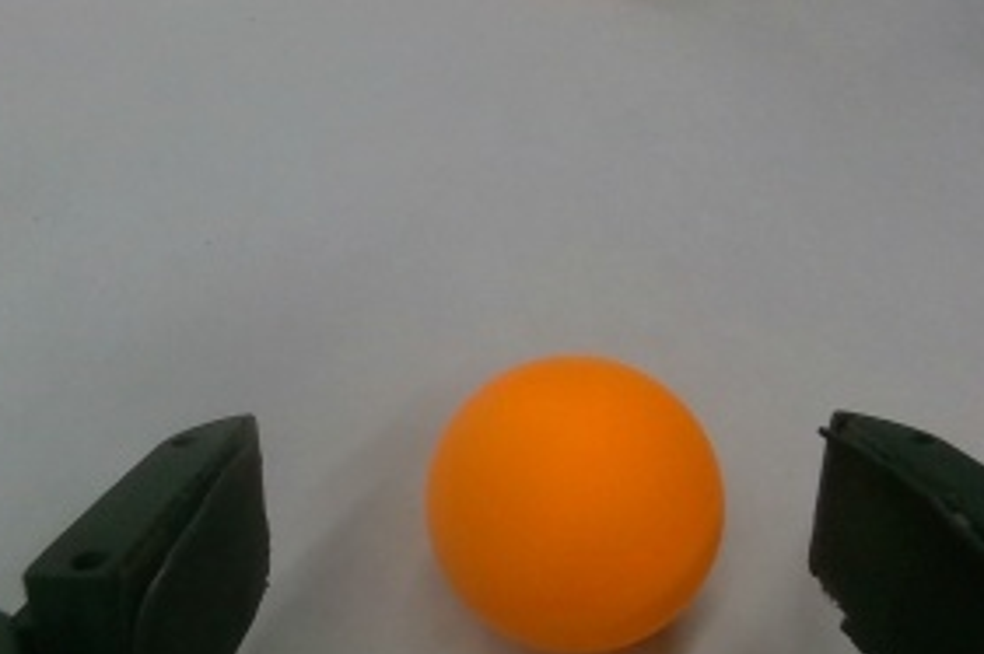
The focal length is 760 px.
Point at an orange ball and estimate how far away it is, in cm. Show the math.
Pixel: (576, 484)
Edges: (428, 505), (723, 505)
Size in the image = 723 - 428 = 295 px
Actual size ≈ 3.7 cm
Depth = focal length · actual size / size in the image = 760 · 3.7 / 295 = 9.5 cm
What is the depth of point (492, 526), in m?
0.091
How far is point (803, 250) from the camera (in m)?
0.172
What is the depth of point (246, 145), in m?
0.176
